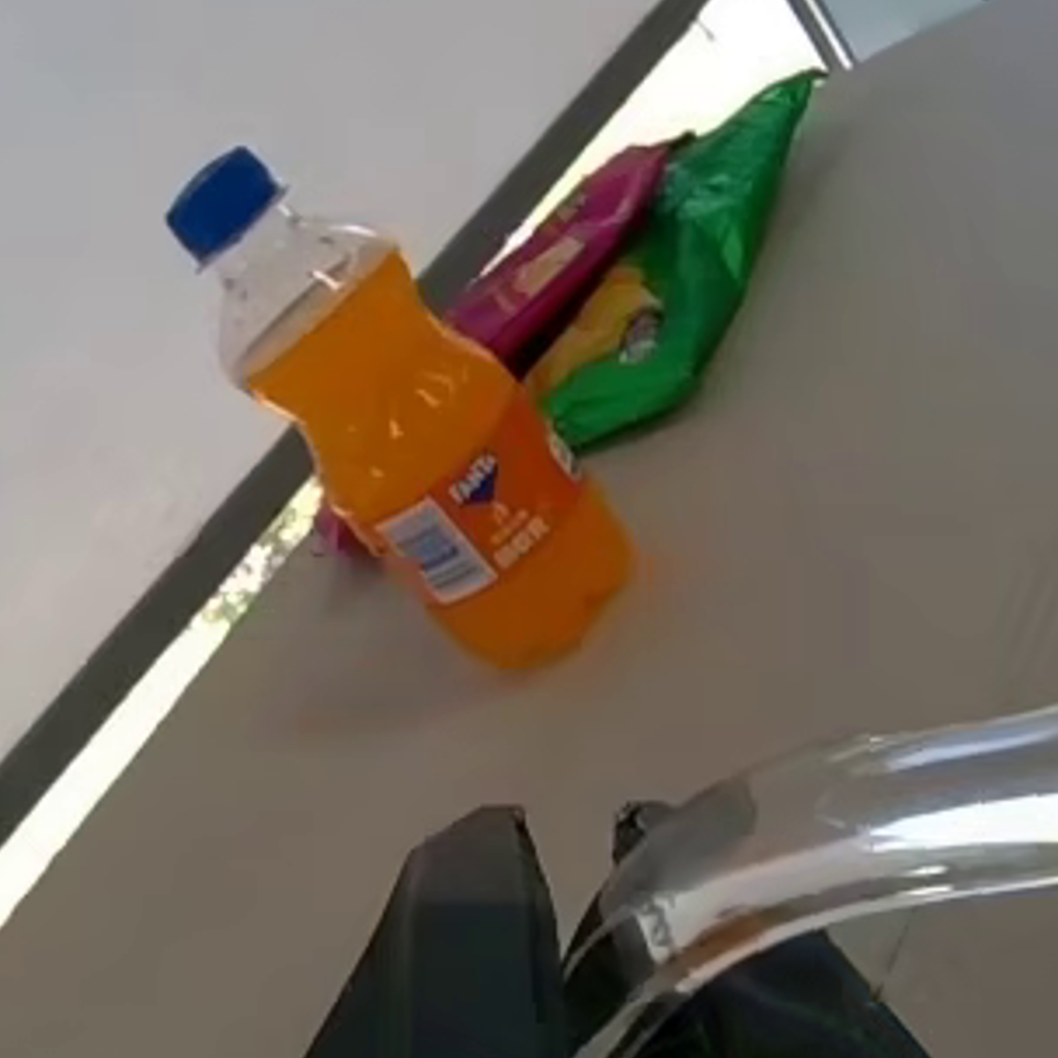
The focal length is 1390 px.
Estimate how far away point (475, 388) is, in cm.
36.2
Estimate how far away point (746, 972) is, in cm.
7.3
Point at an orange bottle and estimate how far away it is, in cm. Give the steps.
Location: (436, 454)
Edges: (192, 181), (587, 626)
Span in pixels = √((587 - 192)² + (626 - 181)²) = 595 px
Physical span ≈ 15.7 cm
Depth = focal length · physical span / span in pixels = 1390 · 15.7 / 595 = 36.7 cm
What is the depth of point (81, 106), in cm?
70.8
